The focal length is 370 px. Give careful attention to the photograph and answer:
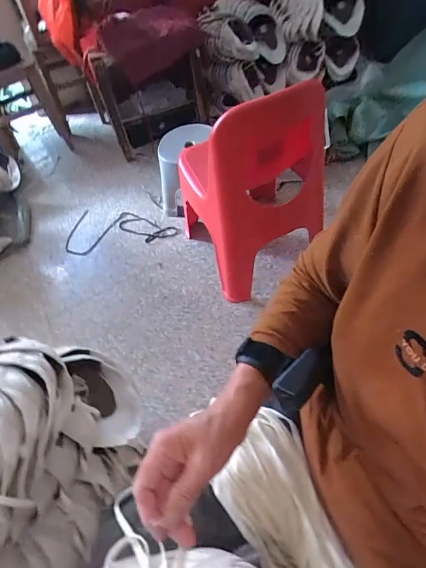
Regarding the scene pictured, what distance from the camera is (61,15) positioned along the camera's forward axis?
4.632ft

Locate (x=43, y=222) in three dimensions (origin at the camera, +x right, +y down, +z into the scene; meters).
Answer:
(-0.674, -0.246, 1.457)

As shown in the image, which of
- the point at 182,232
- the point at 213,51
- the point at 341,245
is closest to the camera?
the point at 341,245

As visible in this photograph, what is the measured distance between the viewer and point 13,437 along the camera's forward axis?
48.5cm

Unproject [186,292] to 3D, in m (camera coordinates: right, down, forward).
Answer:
(-0.085, 0.028, 1.179)

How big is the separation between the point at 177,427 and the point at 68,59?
1766 millimetres

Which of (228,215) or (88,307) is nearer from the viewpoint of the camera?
(228,215)

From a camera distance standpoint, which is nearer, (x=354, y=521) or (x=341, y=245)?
(x=341, y=245)

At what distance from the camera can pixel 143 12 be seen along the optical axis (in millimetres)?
1449

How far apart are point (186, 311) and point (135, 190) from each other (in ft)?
2.055

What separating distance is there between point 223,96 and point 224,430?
5.474ft

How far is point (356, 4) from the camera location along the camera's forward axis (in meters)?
1.429

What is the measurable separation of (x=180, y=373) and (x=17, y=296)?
664 millimetres

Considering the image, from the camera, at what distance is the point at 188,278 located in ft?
3.983

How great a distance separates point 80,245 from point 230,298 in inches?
24.28

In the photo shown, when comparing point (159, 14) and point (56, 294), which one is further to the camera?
point (159, 14)

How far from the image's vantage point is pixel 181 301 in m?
1.165

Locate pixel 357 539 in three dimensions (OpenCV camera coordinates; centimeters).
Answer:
(15.0, 26.5, 37.9)

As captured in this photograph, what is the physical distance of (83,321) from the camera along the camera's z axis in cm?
115.2

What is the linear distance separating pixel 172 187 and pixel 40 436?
976mm

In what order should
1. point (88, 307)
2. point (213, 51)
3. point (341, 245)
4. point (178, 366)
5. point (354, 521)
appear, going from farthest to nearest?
1. point (213, 51)
2. point (88, 307)
3. point (178, 366)
4. point (354, 521)
5. point (341, 245)

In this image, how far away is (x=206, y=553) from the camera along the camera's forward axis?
41.3 cm

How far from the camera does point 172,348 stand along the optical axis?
1071 mm
